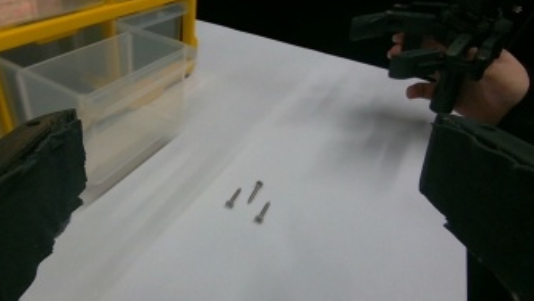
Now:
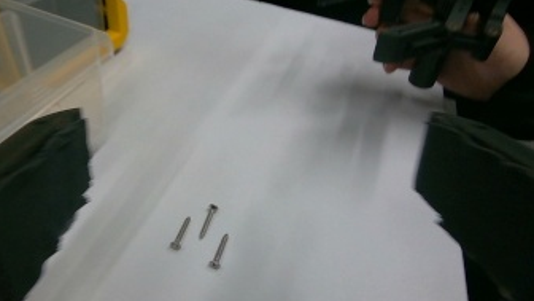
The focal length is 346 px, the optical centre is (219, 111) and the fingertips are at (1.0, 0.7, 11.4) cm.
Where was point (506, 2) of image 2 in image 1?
[495, 38]
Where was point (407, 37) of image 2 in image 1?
[414, 59]
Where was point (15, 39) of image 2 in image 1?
[125, 52]
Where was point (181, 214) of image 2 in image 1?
[234, 186]
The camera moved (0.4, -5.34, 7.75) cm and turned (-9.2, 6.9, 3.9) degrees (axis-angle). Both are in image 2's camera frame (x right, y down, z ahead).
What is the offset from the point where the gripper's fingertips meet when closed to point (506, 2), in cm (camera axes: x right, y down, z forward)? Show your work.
Match in image 1: (495, 38)
Lens distortion: small
Corrected for the turn = (495, 38) rotated by (9.2, -6.9, -3.9) degrees = (437, -31)
Shift in x = 437 − 506 = -69 px
Pixels from centre = 437 − 219 = 218 px
Depth = (focal length × move right − pixels from centre × move ahead) ÷ shift = (346 × 0.4 − 218 × 7.75) ÷ (-69) = (138.4 − 1689.5) ÷ (-69) = -1551.1 ÷ (-69) = 22.5 cm
Right of the camera ≈ 18.8 cm
Down from the camera ≈ -7.2 cm
Offset = (right, down, depth) − fingertips = (18.8, -7.2, 22.5) − (1.0, 0.7, 11.4) = (17.8, -7.9, 11.1) cm
Would the fingertips close on that exact spot? no
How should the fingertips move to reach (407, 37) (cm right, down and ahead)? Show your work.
Match in image 1: (414, 59)
Lens distortion: small
Corrected for the turn = (414, 59) rotated by (9.2, -6.9, -3.9) degrees = (363, -7)
Shift in x = 363 − 407 = -44 px
Pixels from centre = 363 − 219 = 144 px
Depth = (focal length × move right − pixels from centre × move ahead) ÷ shift = (346 × 0.4 − 144 × 7.75) ÷ (-44) = (138.4 − 1116) ÷ (-44) = -977.6 ÷ (-44) = 22.2 cm
Right of the camera = (x − centre x) × depth ÷ focal length = (407 − 219) × 22.2 ÷ 346 = 12.1 cm
Down from the camera = (y − centre y) × depth ÷ focal length = (37 − 111) × 22.2 ÷ 346 = -4.7 cm
Offset = (right, down, depth) − fingertips = (12.1, -4.7, 22.2) − (1.0, 0.7, 11.4) = (11.1, -5.4, 10.8) cm
Would the fingertips close on that exact spot? no
